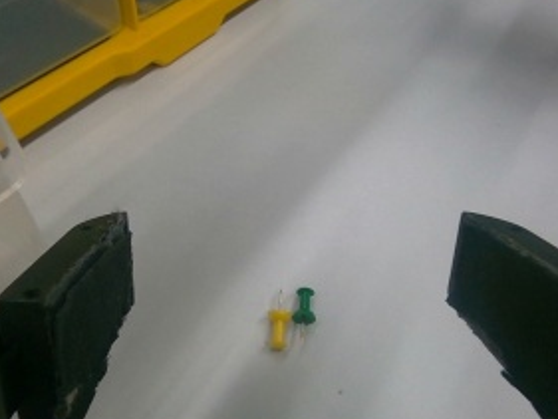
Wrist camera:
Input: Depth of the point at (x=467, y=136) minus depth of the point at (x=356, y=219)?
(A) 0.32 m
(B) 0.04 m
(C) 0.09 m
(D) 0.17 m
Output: (B)
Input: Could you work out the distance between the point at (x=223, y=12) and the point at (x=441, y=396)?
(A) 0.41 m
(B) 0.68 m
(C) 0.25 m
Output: (C)
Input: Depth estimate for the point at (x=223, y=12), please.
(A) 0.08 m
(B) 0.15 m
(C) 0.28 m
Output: (C)
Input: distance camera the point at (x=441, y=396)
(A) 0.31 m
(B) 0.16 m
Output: (B)
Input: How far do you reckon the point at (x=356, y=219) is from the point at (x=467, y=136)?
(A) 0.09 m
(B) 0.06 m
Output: (A)
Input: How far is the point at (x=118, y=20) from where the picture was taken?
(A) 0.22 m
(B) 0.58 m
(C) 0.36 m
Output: (A)
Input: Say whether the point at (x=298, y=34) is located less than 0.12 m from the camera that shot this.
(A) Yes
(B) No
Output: (B)
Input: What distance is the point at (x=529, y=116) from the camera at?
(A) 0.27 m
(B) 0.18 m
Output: (A)
